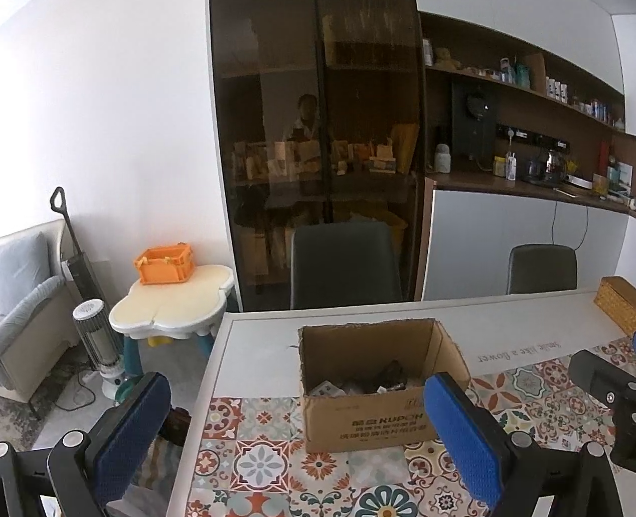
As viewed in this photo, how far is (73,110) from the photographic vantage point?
124.0cm

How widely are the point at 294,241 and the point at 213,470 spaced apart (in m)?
0.773

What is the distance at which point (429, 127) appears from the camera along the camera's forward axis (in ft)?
4.669

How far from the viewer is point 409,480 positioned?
356 mm

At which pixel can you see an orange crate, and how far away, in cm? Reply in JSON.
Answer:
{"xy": [164, 264], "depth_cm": 142.6}

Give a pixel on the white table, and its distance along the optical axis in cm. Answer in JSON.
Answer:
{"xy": [261, 347], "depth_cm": 65.9}

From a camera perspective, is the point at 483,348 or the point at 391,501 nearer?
the point at 391,501

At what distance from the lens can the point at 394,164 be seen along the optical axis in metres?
1.280

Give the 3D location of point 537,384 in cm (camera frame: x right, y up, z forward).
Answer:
(47.7, -25.1, 49.4)

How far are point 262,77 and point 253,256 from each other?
811 mm

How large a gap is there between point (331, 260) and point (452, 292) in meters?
0.638

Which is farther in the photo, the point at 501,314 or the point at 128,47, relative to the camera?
the point at 128,47

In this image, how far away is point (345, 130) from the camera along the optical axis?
4.437ft

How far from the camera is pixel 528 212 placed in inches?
45.82

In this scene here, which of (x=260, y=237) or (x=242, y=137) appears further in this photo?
(x=260, y=237)

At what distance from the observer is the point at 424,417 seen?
1.251ft

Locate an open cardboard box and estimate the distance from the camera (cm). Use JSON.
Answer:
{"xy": [371, 417], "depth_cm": 36.9}

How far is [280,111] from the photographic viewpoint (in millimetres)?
1179

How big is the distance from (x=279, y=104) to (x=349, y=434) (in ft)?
3.950

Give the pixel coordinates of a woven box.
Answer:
[627,304]

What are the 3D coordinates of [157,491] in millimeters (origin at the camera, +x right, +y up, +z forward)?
(-271, -394, 360)
